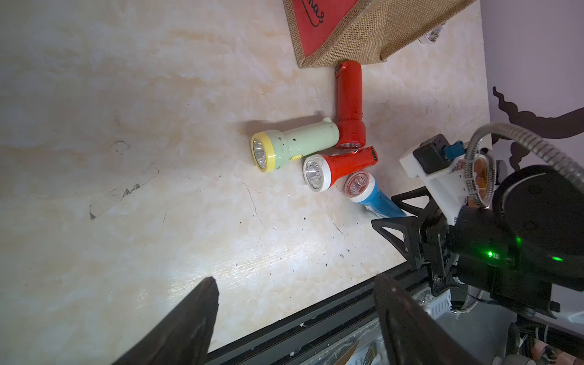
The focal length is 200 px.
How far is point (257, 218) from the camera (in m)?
0.263
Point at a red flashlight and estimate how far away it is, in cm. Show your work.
Pixel: (347, 72)
Opposite edges: (337, 105), (362, 104)
Span in the image = sqrt((362 - 337)^2 + (105 - 104)^2) = 25 px
Physical span: about 3.5 cm
Distance from the camera = focal length * physical span / span in the image = 200 * 3.5 / 25 = 28.0 cm
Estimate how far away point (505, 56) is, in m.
0.594
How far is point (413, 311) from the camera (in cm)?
7.4
